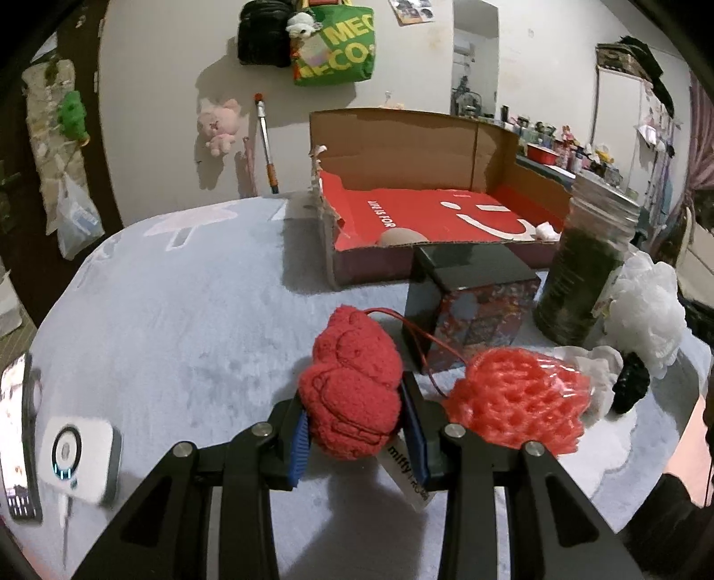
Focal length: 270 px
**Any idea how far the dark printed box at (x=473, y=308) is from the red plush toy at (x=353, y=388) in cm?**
8

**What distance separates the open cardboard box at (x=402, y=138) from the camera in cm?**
37

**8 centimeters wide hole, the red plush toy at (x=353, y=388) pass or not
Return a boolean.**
true

